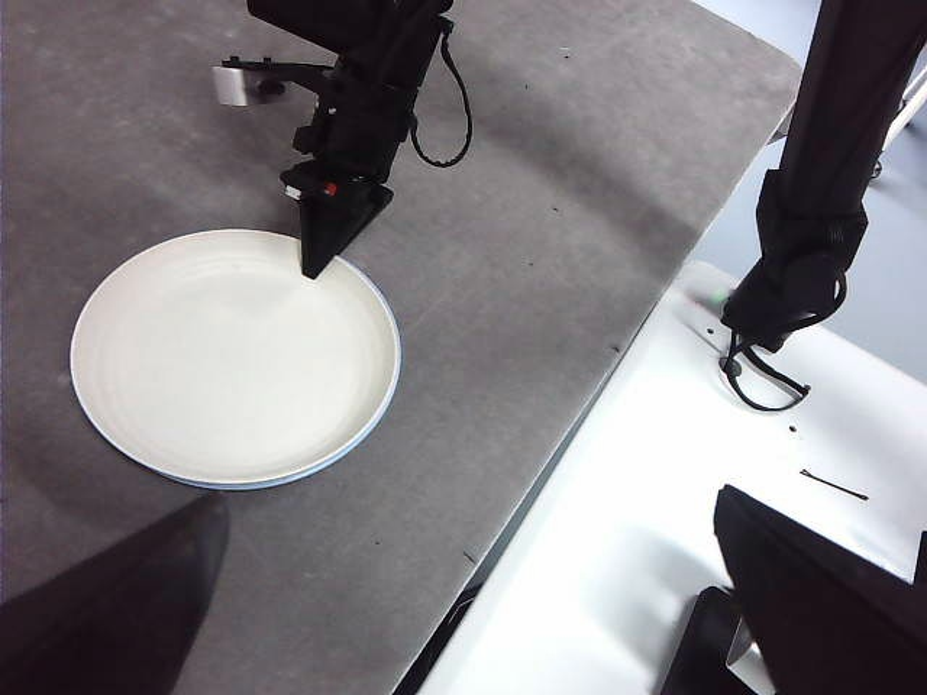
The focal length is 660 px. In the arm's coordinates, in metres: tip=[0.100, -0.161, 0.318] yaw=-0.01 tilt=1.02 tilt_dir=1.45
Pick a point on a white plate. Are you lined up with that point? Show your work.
White plate: pixel (233, 355)
Spot straight below the gripper: below the image
Error right in the image ≈ -0.126 m
Error up in the image ≈ 0.229 m
Image right, in the arm's axes = (cos(yaw), sin(yaw)) = (cos(-0.01), sin(-0.01)) = (1.000, -0.010)
Image up, in the arm's axes = (-sin(yaw), cos(yaw)) = (0.010, 1.000)
Move = error right * image right + error up * image up = -0.126 * (1.000, -0.010) + 0.229 * (0.010, 1.000) = (-0.124, 0.230) m
New position = tip + move = (0.100, -0.161) + (-0.124, 0.230) = (-0.024, 0.069) m
Length of the move = sqrt((-0.124)^2 + 0.230^2) = 0.261 m
Lined up (within 0.02 m)? 0.261 >= 0.02, so no
